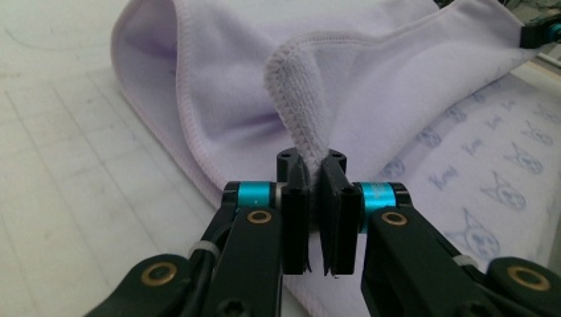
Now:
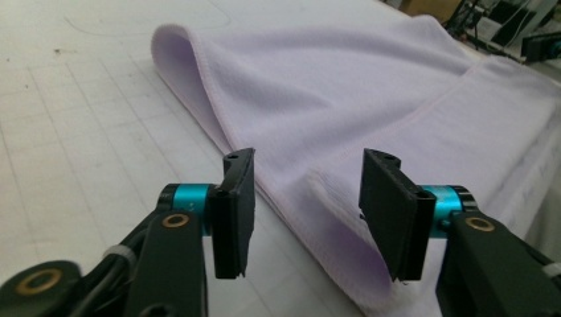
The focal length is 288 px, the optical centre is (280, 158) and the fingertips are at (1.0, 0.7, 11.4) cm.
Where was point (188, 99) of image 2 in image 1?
[161, 129]
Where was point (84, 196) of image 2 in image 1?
[27, 285]
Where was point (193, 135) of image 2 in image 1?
[169, 176]
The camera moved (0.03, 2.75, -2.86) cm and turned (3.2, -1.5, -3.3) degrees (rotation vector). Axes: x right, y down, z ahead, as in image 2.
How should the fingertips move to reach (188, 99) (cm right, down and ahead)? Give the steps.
Match in image 1: (161, 129)
Lens distortion: small
Without the rotation = (161, 129) rotated by (-3.2, 1.5, 3.3) degrees = (172, 139)
Parallax in y = 139 - 99 = 40 px
Pixels from centre = 139 - 158 = -19 px
Depth = (focal length * move down - pixels from centre * move ahead) / parallax = (288 * 2.75 - (-19) * (-2.86)) / 40 = (792 - 54.34) / 40 = 737.66 / 40 = 18.4 cm
Right of the camera = (x - centre x) * depth / focal length = (188 - 280) * 18.4 / 288 = -5.9 cm
Down from the camera = (y - centre y) * depth / focal length = (99 - 158) * 18.4 / 288 = -3.8 cm
Offset = (right, down, depth) - fingertips = (-5.9, -3.8, 18.4) - (1.0, 0.7, 11.4) = (-6.9, -4.5, 7.0) cm
Would the fingertips close on that exact spot? no
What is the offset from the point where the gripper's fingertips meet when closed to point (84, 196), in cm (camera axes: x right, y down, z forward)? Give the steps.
Match in image 1: (27, 285)
Lens distortion: small
Without the rotation = (27, 285) rotated by (-3.2, 1.5, 3.3) degrees = (27, 287)
Parallax in y = 287 - 196 = 91 px
Pixels from centre = 287 - 158 = 129 px
Depth = (focal length * move down - pixels from centre * move ahead) / parallax = (288 * 2.75 - 129 * (-2.86)) / 91 = (792 - (-368.94)) / 91 = 1160.94 / 91 = 12.8 cm
Right of the camera ~ -8.9 cm
Down from the camera ~ 1.7 cm
Offset = (right, down, depth) - fingertips = (-8.9, 1.7, 12.8) - (1.0, 0.7, 11.4) = (-9.9, 1.0, 1.4) cm
Would the fingertips close on that exact spot? no
